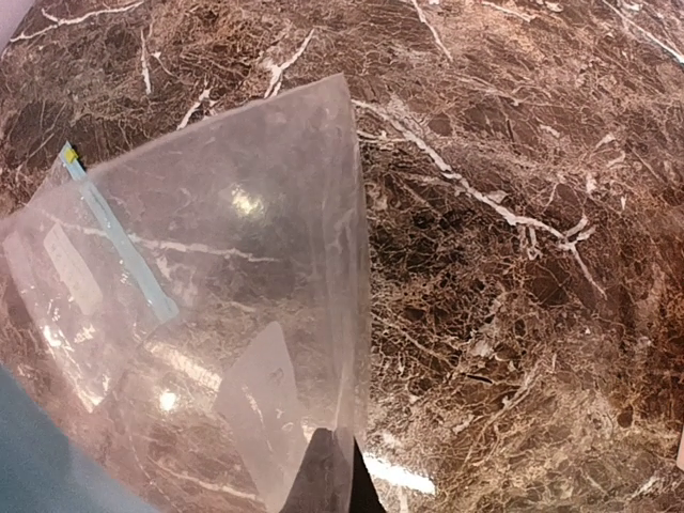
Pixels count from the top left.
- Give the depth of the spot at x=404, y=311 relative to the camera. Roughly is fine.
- 9 in
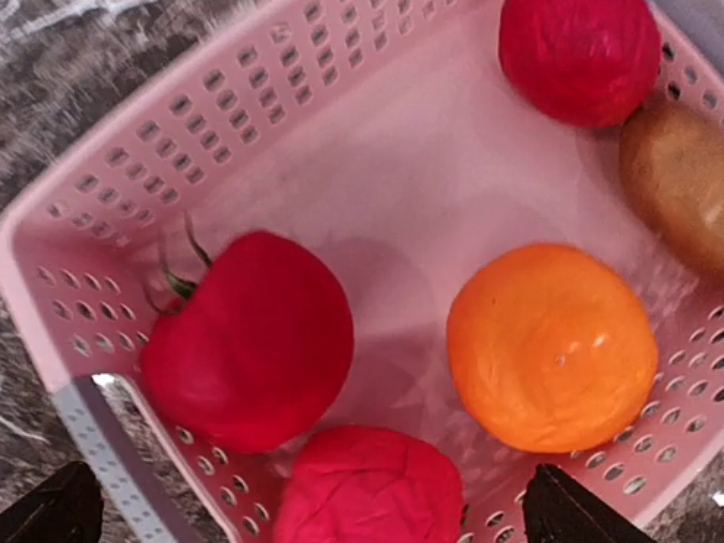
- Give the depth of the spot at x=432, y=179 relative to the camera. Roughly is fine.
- 9 in
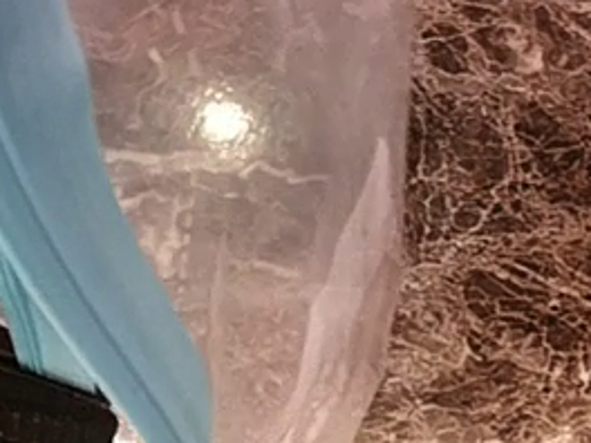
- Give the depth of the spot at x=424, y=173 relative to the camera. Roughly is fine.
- 10 in
